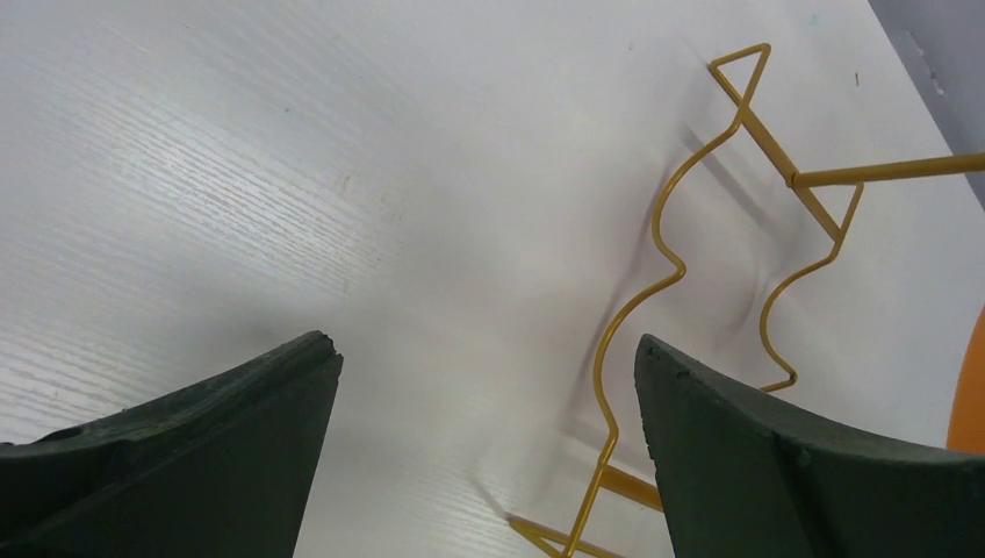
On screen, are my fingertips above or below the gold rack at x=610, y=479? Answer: above
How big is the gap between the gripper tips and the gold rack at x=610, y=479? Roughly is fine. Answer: 0.23 m
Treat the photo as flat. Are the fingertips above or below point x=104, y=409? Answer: above
